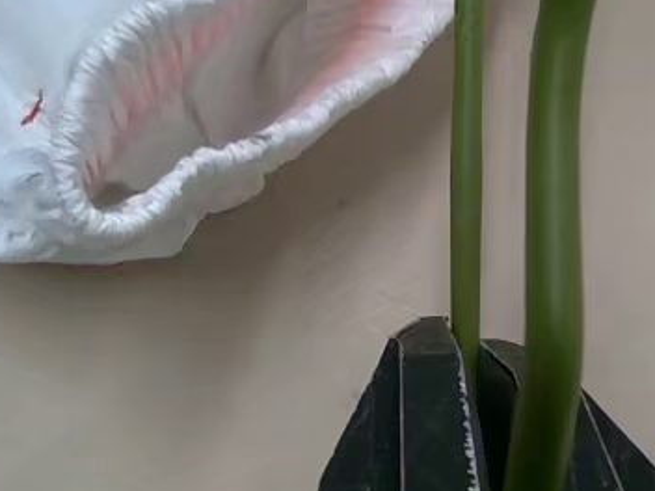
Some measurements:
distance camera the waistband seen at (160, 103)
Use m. Its depth is about 0.115 m.
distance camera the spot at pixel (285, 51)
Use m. Its depth is about 0.125 m.
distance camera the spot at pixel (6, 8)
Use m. Its depth is about 0.151 m.
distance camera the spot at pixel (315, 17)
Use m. Its depth is about 0.125 m.
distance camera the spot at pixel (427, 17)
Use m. Its depth is about 0.123 m.
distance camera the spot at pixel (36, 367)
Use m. Its depth is about 0.135 m.
